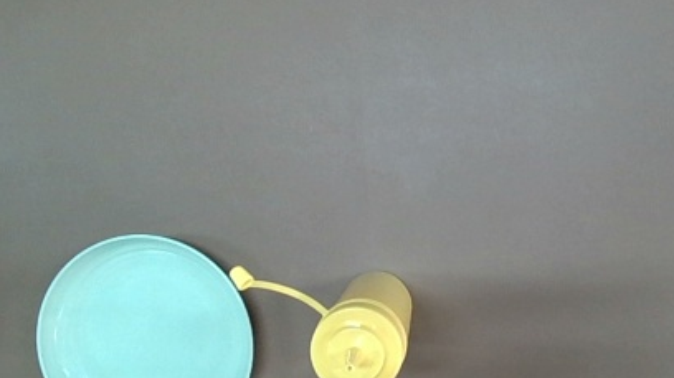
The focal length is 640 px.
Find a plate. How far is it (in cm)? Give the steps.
Position in the image: (144, 330)
Edges: (37, 342), (251, 342)
Size in the image = 251 - 37 = 214 px
True size ~ 19.6 cm
Depth = focal length * true size / size in the image = 640 * 19.6 / 214 = 58.6 cm
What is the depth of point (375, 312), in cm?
42.2
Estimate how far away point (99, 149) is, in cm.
58.4
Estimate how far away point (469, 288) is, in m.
0.580
